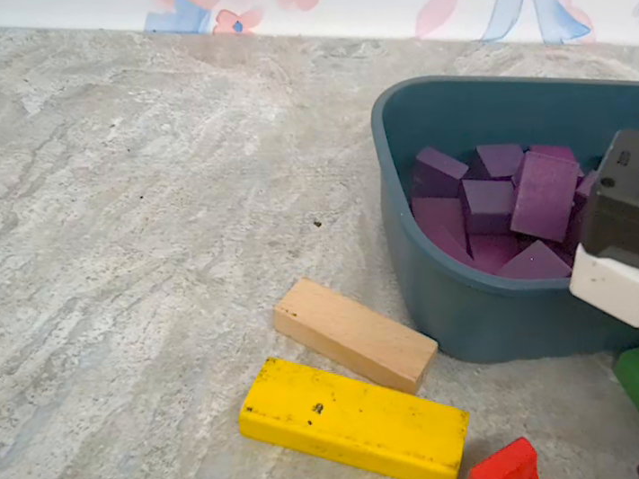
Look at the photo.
In this photo, of the storage bin near (437, 291) and the point at (450, 26), the more distant one is the point at (450, 26).
From the camera's viewpoint, the farther of the point at (227, 81) and the point at (199, 30) is the point at (199, 30).
When the point at (600, 248) and the point at (40, 304) are compared by camera distance, the farther is the point at (40, 304).
